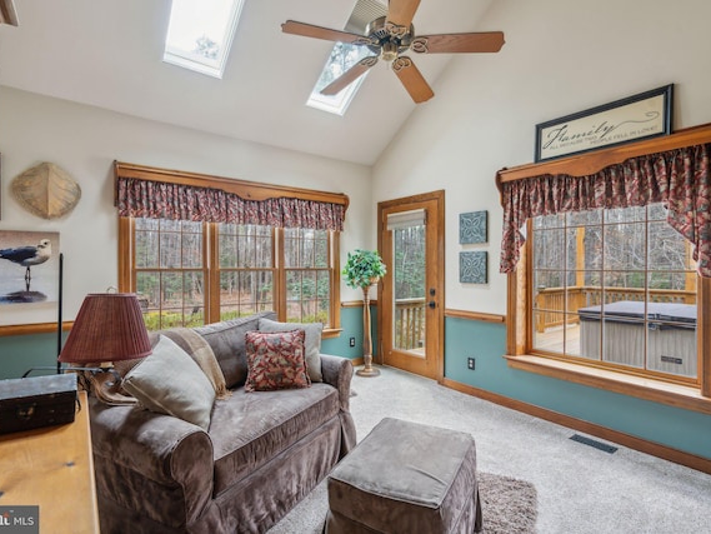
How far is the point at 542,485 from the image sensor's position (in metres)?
2.42

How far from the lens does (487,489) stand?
2368 mm

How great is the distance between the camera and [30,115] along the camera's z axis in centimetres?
308

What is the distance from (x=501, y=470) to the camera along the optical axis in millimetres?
2592

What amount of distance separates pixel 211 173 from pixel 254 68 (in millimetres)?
1120

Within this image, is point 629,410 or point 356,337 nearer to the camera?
point 629,410

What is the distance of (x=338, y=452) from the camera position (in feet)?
8.68

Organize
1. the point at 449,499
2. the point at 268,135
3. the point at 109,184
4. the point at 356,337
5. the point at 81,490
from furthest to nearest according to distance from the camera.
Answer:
the point at 356,337, the point at 268,135, the point at 109,184, the point at 449,499, the point at 81,490

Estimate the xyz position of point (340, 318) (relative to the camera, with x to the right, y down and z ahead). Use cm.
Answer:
(-20, 67, 505)

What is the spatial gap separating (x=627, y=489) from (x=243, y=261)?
3796 mm

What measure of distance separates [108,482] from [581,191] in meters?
3.71

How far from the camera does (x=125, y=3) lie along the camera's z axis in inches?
112

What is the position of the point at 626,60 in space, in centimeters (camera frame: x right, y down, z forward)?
(207, -158, 296)

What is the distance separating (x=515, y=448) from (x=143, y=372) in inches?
103

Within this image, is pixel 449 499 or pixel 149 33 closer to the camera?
pixel 449 499

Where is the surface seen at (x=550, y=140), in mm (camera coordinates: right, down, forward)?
(1715, -1111, 3406)

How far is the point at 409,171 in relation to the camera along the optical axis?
4.80m

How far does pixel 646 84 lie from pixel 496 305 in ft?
7.02

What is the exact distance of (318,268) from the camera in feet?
16.2

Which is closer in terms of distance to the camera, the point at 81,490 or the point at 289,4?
the point at 81,490

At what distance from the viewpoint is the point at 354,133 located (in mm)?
4742

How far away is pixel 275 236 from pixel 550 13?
136 inches

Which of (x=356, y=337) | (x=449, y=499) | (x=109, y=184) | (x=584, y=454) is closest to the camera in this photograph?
(x=449, y=499)
